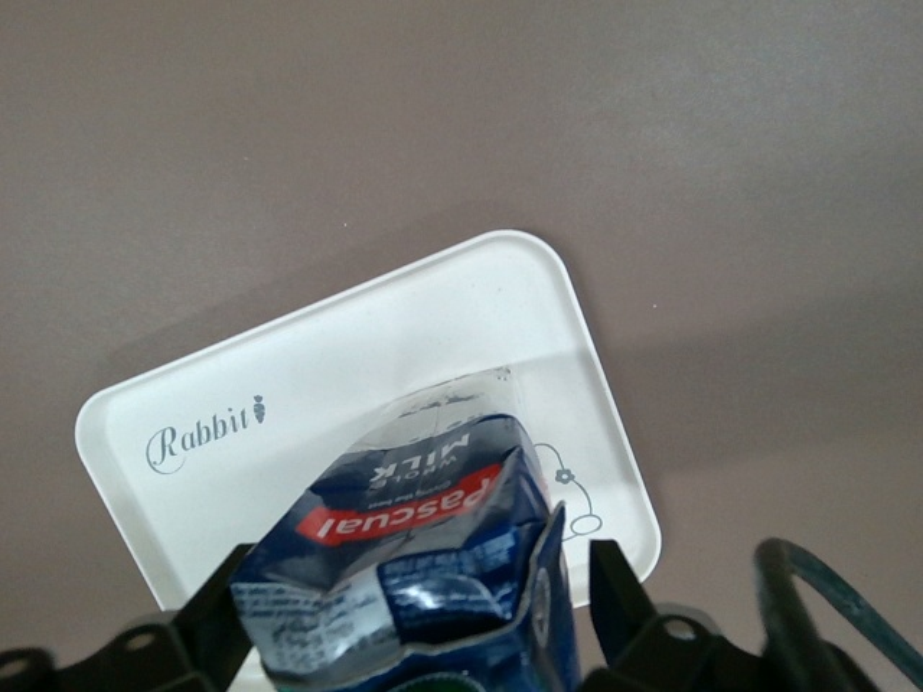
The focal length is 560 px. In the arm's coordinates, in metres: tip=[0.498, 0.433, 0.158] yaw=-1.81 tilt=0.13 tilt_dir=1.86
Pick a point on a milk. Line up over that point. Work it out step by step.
Milk: pixel (405, 535)
Spot straight below the gripper: (428, 551)
Offset right in the picture ≈ 0.001 m
Offset up in the picture ≈ 0.025 m
Picture right, in the arm's axes = (cos(yaw), sin(yaw)) = (cos(-1.81), sin(-1.81)) = (-0.237, -0.972)
Picture up, in the arm's axes = (-sin(yaw), cos(yaw)) = (0.972, -0.237)
Move = offset right × picture right + offset up × picture up = 0.001 × (-0.237, -0.972) + 0.025 × (0.972, -0.237) = (0.024, -0.007) m
Goal = tip + move = (0.498, 0.433) + (0.024, -0.007) = (0.522, 0.426) m
Distance to move = √(0.024² + (-0.007)²) = 0.025 m
Lined up before the move (within 0.02 m)? 0.025 ≥ 0.02, so no
